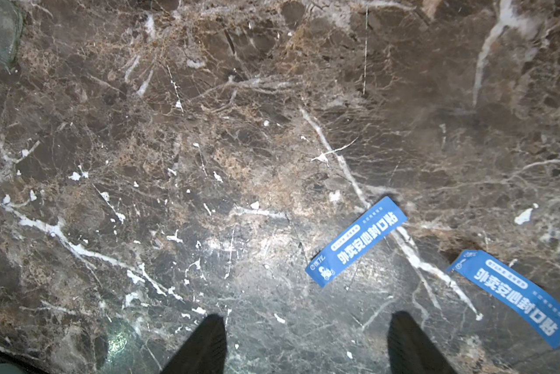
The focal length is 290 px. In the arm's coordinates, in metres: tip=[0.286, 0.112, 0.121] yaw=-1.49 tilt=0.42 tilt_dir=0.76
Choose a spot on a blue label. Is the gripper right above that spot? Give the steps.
Blue label: at (382, 218)
Where the gripper would land: (352, 217)
Offset right in the picture ≈ 0.019 m
Offset up in the picture ≈ 0.001 m
Picture right, in the arm's axes = (cos(yaw), sin(yaw)) = (cos(-1.49), sin(-1.49)) = (0.081, -0.997)
Picture up, in the arm's axes = (-sin(yaw), cos(yaw)) = (0.997, 0.081)
Move = offset right × picture right + offset up × picture up = 0.019 × (0.081, -0.997) + 0.001 × (0.997, 0.081) = (0.003, -0.019) m
Goal = tip + move = (0.286, 0.112) + (0.003, -0.019) = (0.289, 0.093) m
Length of the move = √(0.003² + (-0.019)²) = 0.019 m
Lined up (within 0.02 m)? 0.019 < 0.02, so yes
